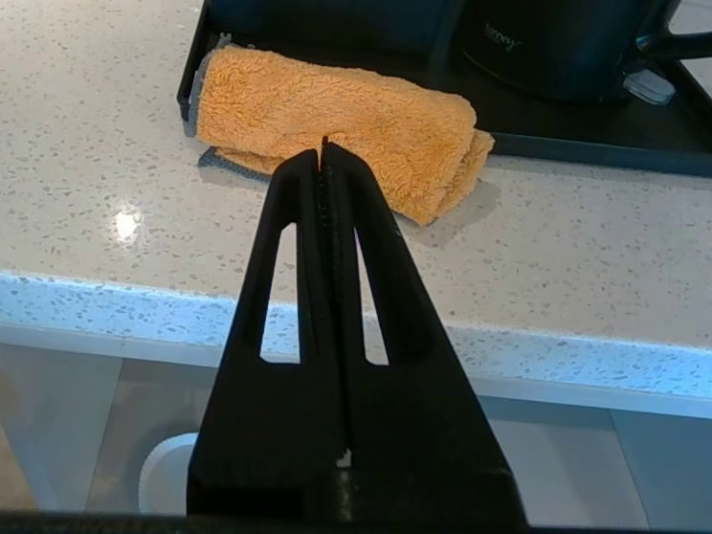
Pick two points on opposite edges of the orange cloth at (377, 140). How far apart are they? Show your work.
Physical size ≈ 15.2 cm
Endpoints: (202, 84), (478, 172)
Size in pixels = √((478 − 202)² + (172 − 84)²) = 290 px
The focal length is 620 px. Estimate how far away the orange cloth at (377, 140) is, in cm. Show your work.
Depth = focal length × physical size ÷ size in pixels = 620 × 15.2 ÷ 290 = 32.5 cm
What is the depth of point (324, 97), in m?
0.32
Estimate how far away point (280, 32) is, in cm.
43.4
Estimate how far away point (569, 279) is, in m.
0.31
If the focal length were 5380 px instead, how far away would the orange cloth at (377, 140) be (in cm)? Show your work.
Depth = focal length × physical size ÷ size in pixels = 5380 × 15.2 ÷ 290 = 282.0 cm
